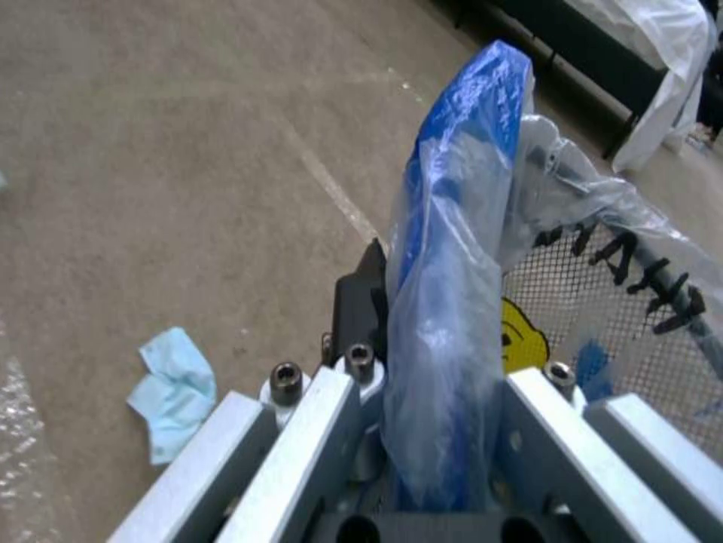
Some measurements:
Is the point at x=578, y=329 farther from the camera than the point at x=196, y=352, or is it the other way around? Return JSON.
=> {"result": "point at x=196, y=352"}
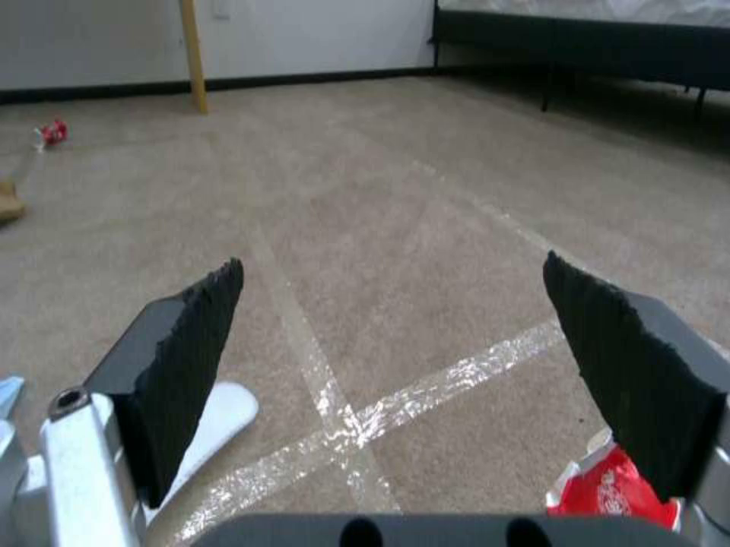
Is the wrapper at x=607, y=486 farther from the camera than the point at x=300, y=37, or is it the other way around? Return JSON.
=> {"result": "point at x=300, y=37"}
